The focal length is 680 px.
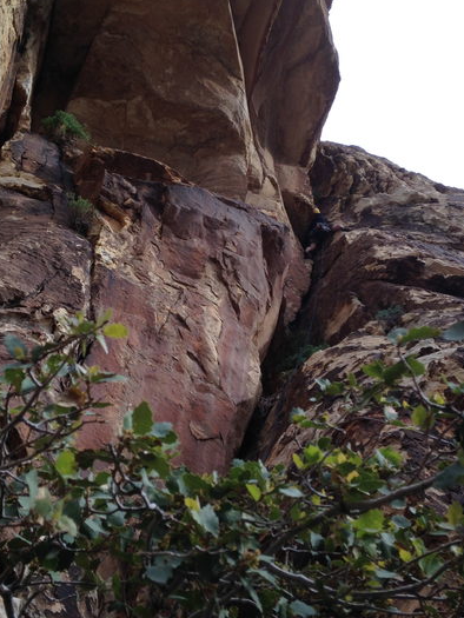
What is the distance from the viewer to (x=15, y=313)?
8097mm

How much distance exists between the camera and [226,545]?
9.20ft

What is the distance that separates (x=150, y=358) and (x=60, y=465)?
701 cm

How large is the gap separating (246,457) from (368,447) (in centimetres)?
356

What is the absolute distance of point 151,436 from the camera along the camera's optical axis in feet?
9.57

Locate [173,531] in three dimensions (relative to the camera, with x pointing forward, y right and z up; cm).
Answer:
(302, -26, -99)

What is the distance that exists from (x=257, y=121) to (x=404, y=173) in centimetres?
581

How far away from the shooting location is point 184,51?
52.6ft

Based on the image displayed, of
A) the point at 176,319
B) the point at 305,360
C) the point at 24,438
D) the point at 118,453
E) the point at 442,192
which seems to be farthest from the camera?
the point at 442,192

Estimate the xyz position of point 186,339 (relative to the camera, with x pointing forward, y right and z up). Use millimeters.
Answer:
(10139, -677, -457)

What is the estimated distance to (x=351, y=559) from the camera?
11.1 feet

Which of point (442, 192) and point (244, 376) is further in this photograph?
point (442, 192)

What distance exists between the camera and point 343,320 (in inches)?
536

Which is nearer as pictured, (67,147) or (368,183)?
(67,147)

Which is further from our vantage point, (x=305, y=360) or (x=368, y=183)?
(x=368, y=183)

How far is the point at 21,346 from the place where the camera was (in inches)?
111

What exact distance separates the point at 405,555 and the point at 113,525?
4.64 feet

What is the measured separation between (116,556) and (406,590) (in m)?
1.32

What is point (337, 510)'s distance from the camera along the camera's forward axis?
2880 mm

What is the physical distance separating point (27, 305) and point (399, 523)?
604 centimetres

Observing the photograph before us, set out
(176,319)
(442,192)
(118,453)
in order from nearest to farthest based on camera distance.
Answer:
(118,453) → (176,319) → (442,192)

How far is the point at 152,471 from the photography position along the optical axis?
3001mm

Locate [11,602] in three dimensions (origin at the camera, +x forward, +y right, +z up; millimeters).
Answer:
(3071, -997, -1324)
